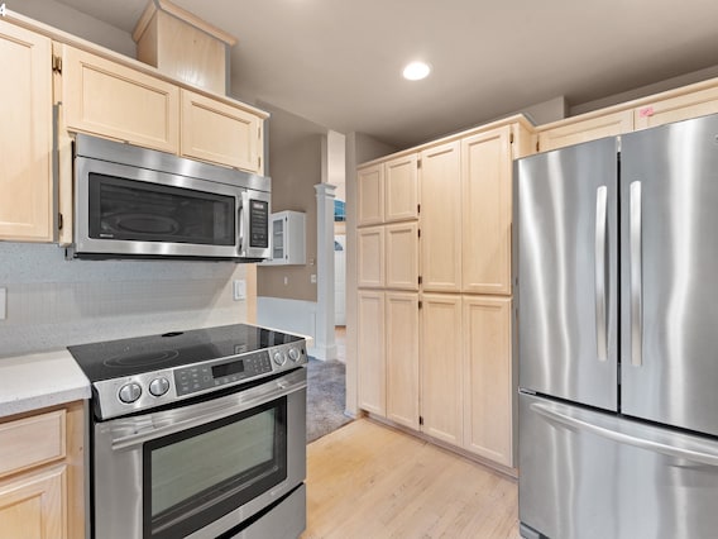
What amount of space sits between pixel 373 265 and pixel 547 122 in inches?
66.3

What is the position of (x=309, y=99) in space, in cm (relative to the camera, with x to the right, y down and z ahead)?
(-37, -125, 256)

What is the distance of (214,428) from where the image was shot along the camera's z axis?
1.35 m

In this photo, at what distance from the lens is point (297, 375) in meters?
1.66

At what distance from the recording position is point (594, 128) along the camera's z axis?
7.02ft

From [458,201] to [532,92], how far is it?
0.93 metres

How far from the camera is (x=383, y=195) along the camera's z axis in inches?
116

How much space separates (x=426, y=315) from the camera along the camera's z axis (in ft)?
8.79

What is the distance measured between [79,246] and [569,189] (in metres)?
2.12

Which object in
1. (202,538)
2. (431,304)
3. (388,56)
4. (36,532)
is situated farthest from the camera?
(431,304)

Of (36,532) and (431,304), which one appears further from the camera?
(431,304)

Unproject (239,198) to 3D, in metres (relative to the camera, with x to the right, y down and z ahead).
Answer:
(-0.61, -0.36, 1.77)

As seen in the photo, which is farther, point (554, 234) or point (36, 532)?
point (554, 234)

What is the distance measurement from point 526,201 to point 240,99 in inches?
76.8

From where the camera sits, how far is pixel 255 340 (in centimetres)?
169

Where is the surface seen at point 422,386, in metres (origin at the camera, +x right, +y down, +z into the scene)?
(0.49, 0.90, 2.70)

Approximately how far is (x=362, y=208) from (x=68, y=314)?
217cm

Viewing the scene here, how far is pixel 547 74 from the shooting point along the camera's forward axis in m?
2.24

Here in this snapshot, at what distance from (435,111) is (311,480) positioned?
9.26ft

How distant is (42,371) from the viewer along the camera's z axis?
1.22 meters

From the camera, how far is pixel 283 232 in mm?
4980

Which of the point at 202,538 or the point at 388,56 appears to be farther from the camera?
the point at 388,56

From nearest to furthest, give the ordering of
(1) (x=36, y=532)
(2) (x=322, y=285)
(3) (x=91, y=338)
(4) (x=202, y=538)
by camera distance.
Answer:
(1) (x=36, y=532), (4) (x=202, y=538), (3) (x=91, y=338), (2) (x=322, y=285)
